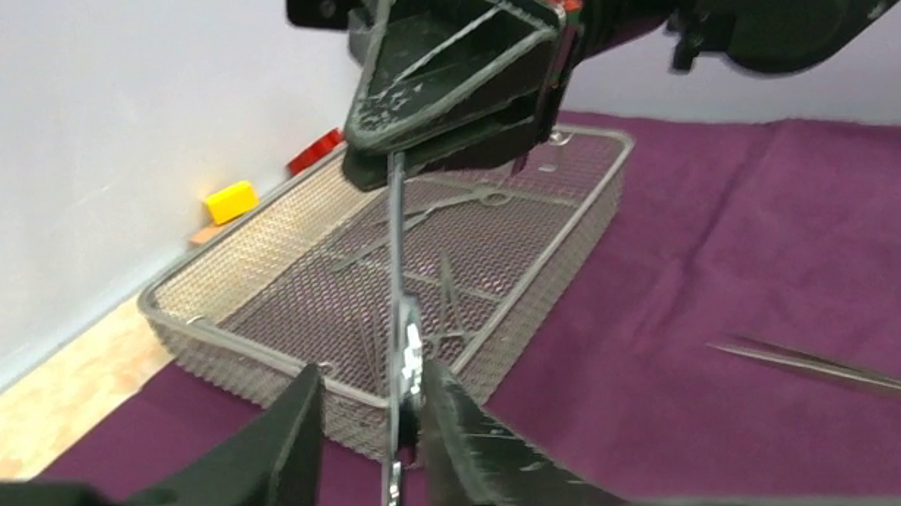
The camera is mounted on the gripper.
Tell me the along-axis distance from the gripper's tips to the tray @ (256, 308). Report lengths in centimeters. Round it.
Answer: It's 26 centimeters.
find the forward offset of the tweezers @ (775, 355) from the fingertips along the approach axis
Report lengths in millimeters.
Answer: Approximately 147 millimeters.
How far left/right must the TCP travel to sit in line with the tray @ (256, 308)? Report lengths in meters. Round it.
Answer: Approximately 0.10 meters to the left.
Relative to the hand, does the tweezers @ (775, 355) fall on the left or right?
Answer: Right for the tweezers @ (775, 355).
